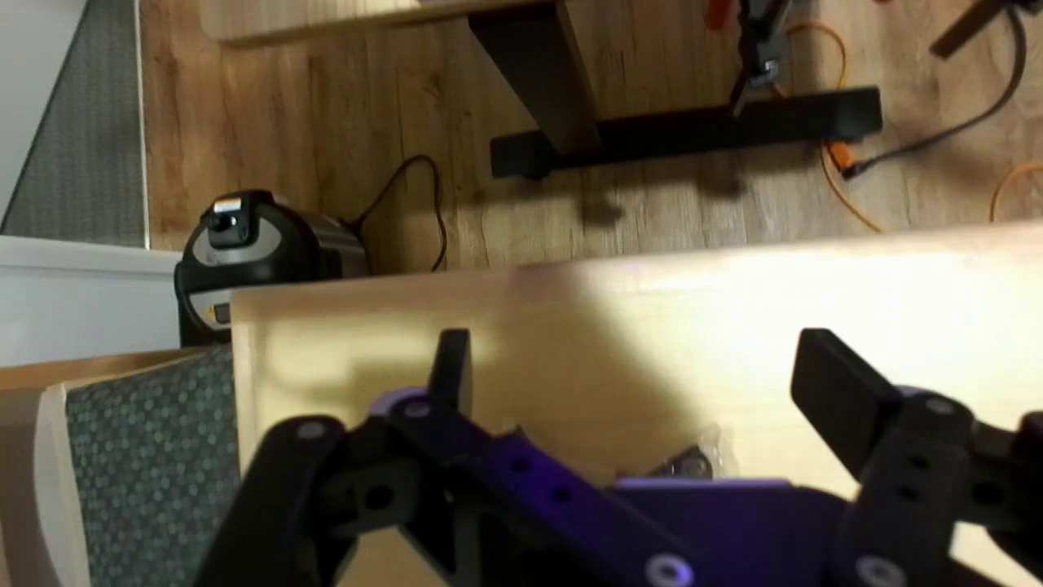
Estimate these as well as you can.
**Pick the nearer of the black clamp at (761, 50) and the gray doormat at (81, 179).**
black clamp

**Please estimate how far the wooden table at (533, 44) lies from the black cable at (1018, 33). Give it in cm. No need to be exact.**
99

